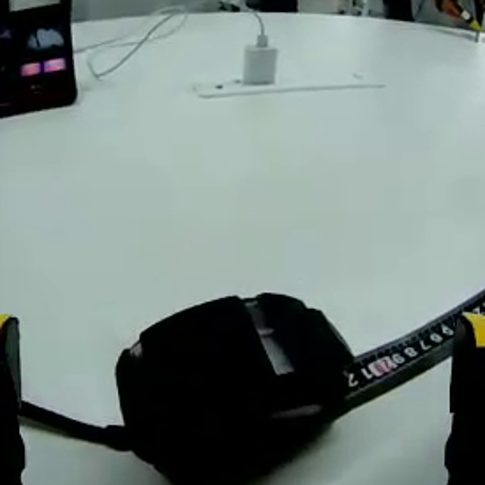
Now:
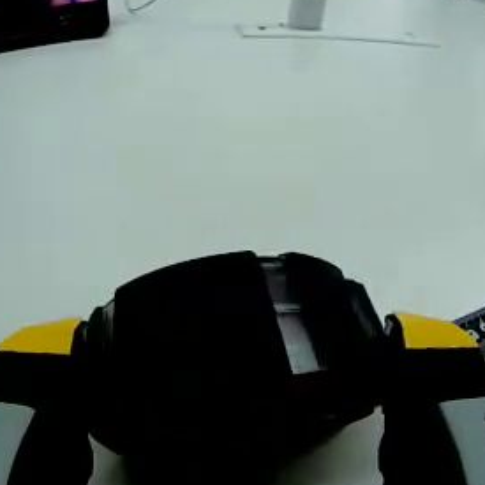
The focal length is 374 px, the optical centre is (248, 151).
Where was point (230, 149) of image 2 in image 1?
[201, 207]
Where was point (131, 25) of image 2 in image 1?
[98, 90]
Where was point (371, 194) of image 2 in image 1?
[329, 235]
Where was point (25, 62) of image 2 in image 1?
[2, 132]
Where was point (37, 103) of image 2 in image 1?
[21, 173]
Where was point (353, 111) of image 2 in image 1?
[309, 161]
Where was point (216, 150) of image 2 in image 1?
[189, 210]
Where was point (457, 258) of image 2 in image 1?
[412, 281]
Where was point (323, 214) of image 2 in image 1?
[289, 257]
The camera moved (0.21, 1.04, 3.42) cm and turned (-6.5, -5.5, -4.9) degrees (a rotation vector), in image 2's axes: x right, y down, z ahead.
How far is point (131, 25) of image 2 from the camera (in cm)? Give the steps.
Same point in image 1: (98, 90)
Lens distortion: too large to triangulate
Depth by eye ≈ 45.1 cm
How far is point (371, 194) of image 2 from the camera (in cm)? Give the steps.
Same point in image 1: (329, 235)
Lens distortion: too large to triangulate
Depth by eye ≈ 23.4 cm
